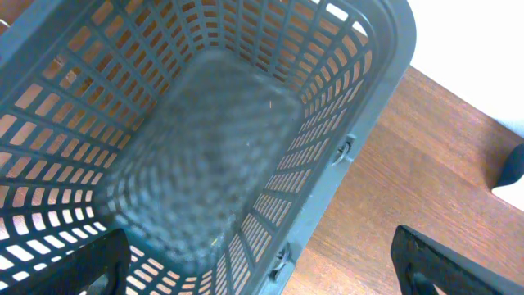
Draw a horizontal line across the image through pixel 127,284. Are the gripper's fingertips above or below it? above
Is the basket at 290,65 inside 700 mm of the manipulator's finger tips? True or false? true
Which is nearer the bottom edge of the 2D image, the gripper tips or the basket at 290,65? the gripper tips
